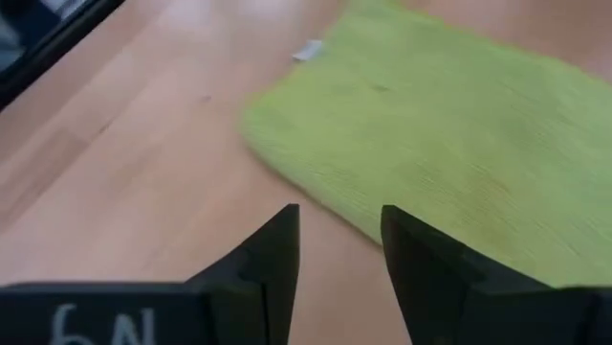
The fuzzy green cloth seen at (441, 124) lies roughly 10.9cm from the fingertips.
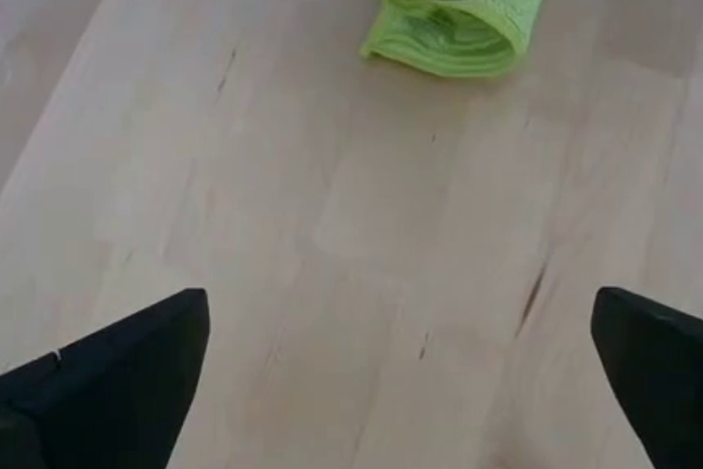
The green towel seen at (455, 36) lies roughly 16.5cm from the fingertips.
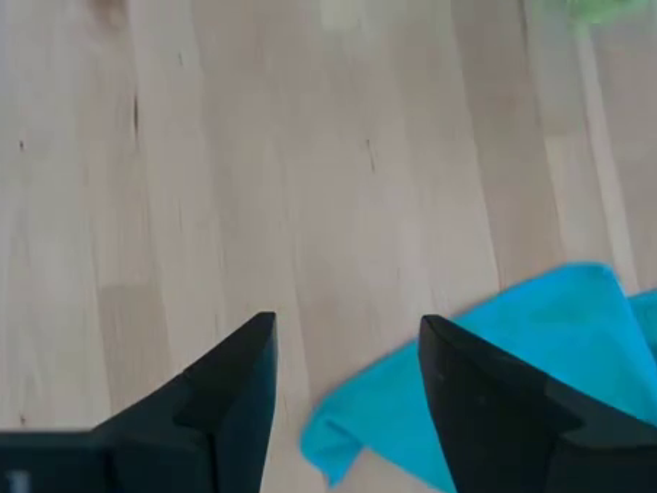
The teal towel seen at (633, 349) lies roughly 28.7cm from the fingertips.
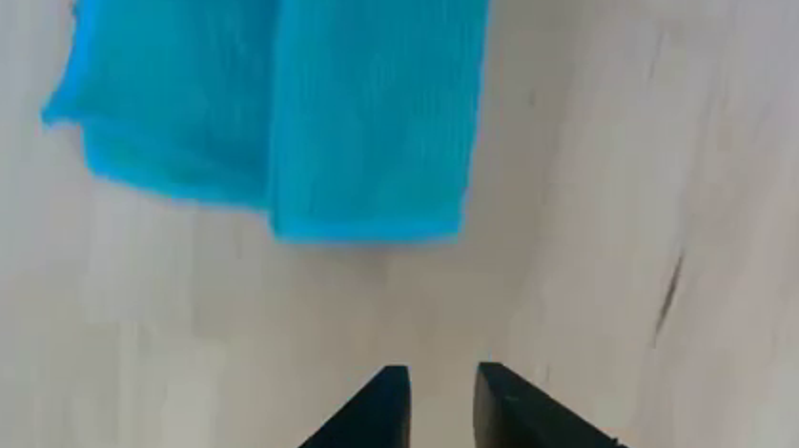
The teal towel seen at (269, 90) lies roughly 12.3cm from the fingertips.
